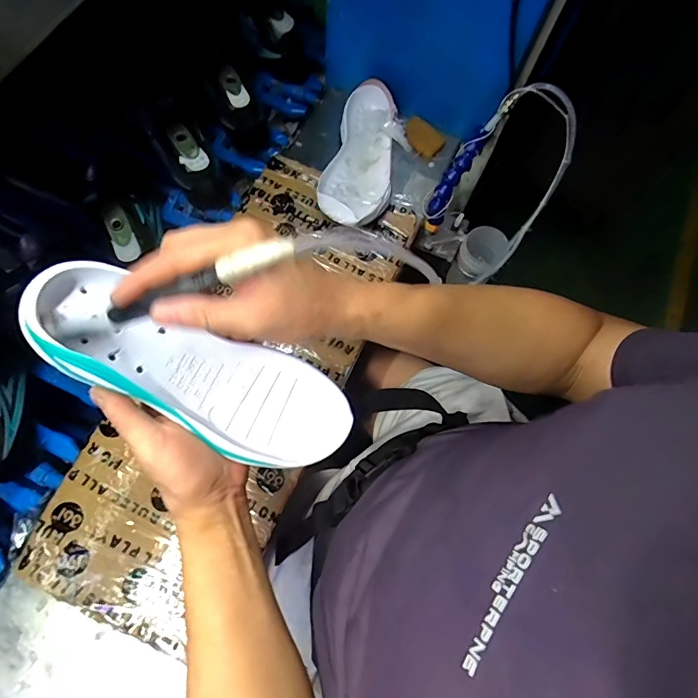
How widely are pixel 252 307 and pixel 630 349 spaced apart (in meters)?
0.268

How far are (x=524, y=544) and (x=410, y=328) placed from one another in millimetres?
167

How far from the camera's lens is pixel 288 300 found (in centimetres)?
27.2

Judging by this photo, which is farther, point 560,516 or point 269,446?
point 269,446

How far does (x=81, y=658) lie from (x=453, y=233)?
71.5cm

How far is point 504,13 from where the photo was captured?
527 millimetres

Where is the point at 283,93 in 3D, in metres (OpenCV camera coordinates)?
(-0.113, -0.444, 0.759)

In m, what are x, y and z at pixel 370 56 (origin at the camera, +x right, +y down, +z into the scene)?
(0.032, -0.441, 0.660)

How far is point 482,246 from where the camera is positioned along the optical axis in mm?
736

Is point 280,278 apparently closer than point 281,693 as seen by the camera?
Yes

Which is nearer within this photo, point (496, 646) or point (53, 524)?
point (496, 646)

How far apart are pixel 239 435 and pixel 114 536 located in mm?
250

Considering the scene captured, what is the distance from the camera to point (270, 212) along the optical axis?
621 mm

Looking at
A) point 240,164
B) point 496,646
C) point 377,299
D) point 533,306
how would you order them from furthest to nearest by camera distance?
point 240,164 > point 533,306 > point 377,299 > point 496,646

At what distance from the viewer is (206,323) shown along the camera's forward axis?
268mm

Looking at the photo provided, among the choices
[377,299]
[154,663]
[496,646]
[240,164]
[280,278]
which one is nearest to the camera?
[496,646]

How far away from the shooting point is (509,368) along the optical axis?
0.356 meters

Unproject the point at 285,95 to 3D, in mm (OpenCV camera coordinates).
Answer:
(-110, -440, 759)

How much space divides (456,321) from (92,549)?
1.472 ft

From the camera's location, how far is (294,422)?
1.195ft

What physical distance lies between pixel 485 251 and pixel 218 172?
0.441m

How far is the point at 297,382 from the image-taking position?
372mm

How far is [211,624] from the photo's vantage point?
0.308 m
